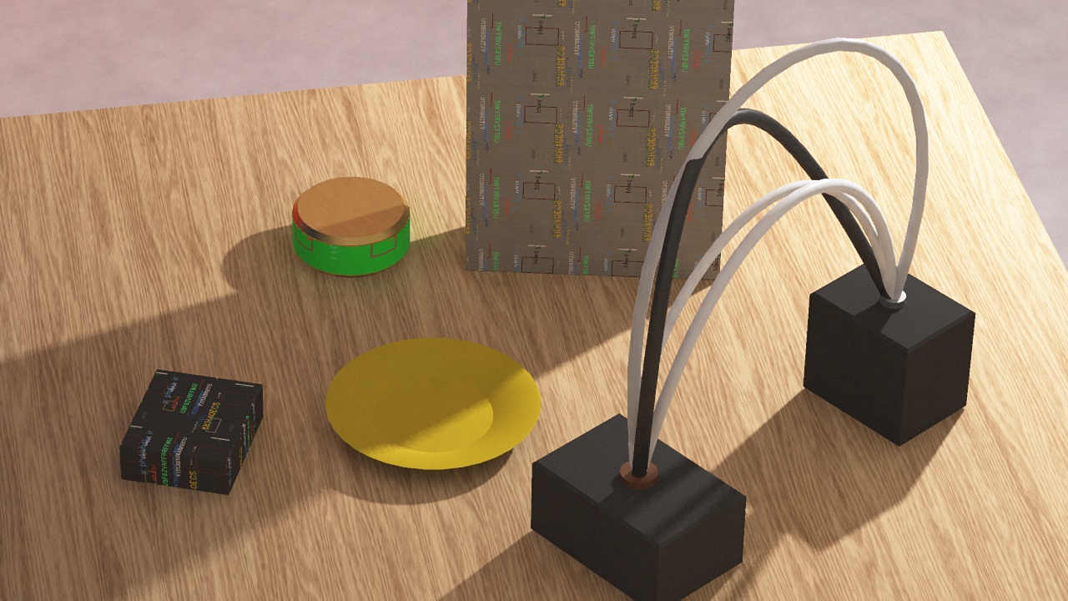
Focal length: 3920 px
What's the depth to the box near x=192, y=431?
approx. 2.62 m
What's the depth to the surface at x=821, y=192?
approx. 2.50 m
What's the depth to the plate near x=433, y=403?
approx. 2.69 m
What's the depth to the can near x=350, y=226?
approx. 2.81 m
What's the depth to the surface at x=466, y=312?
approx. 2.78 m
